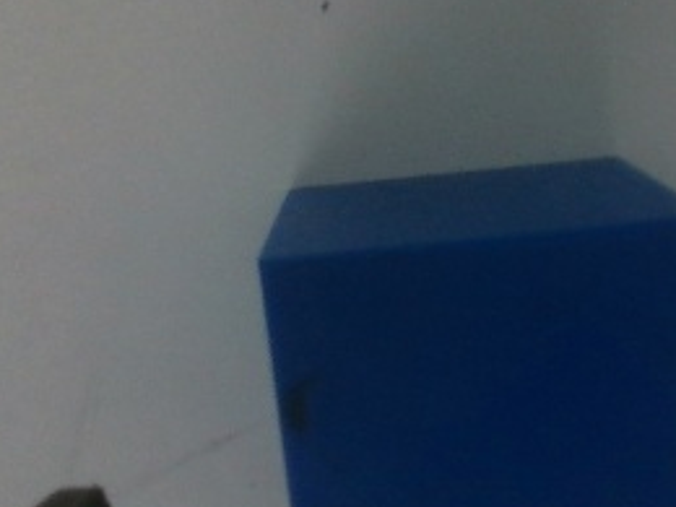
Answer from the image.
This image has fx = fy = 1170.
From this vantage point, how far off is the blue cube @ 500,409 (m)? Approximately 0.131 m.
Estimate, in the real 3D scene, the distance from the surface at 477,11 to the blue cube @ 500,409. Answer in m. It comes to 0.067 m.
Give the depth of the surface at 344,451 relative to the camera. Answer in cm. Depth: 13.3 cm.
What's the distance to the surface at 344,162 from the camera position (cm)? Somewhere near 17.6 cm.
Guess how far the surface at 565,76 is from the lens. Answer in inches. Looks like 6.8 in.
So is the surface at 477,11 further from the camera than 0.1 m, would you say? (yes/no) Yes
